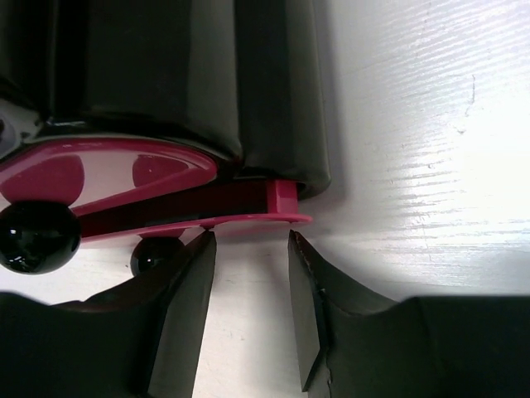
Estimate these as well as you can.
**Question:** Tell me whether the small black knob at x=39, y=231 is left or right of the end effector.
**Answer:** left

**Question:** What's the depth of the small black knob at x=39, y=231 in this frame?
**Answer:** about 12.2 centimetres

